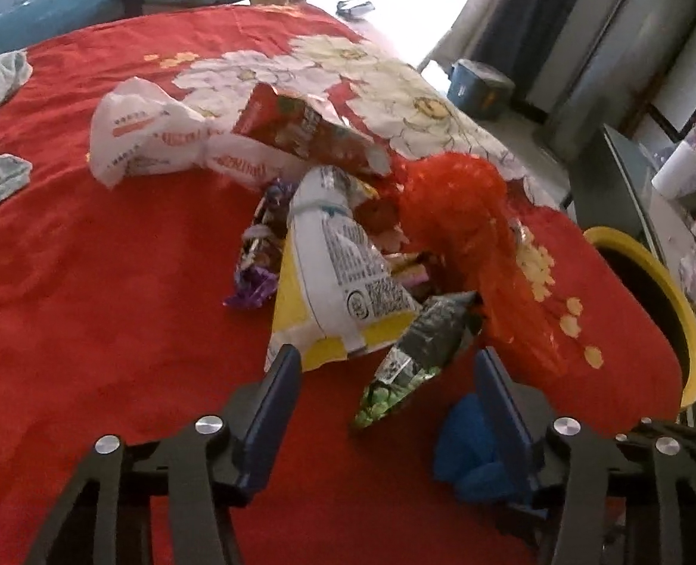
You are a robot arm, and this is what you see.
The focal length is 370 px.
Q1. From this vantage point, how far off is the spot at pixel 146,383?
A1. approximately 139 millimeters

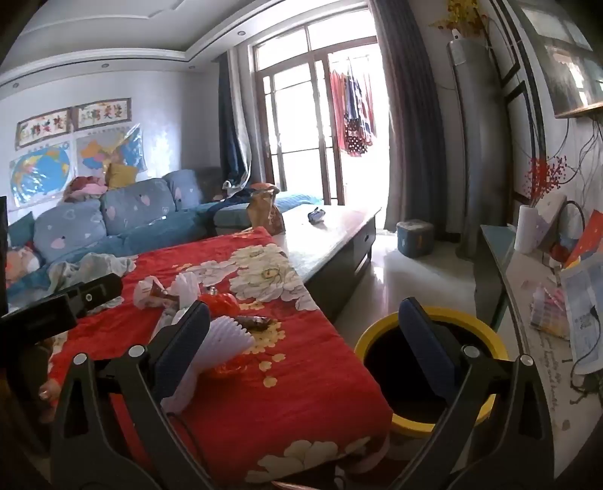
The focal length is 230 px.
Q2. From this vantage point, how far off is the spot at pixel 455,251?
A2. approximately 1691 millimeters

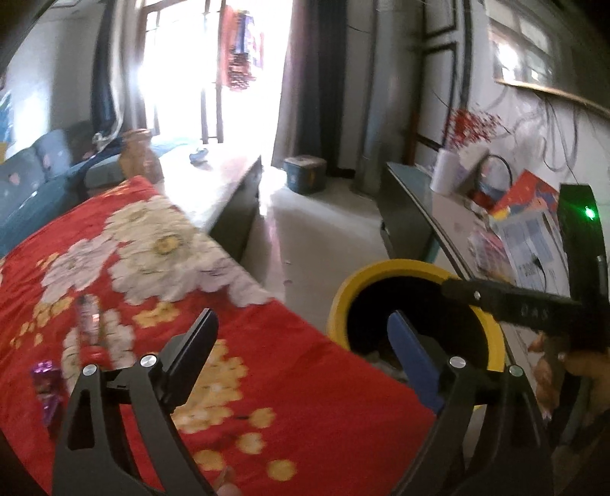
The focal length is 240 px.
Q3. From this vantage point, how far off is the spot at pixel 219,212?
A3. approximately 666 millimeters

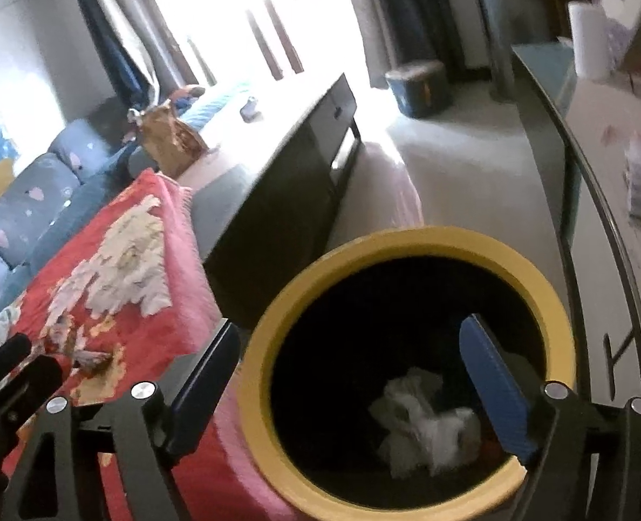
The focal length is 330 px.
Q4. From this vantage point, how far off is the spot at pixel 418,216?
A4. approximately 1093 millimeters

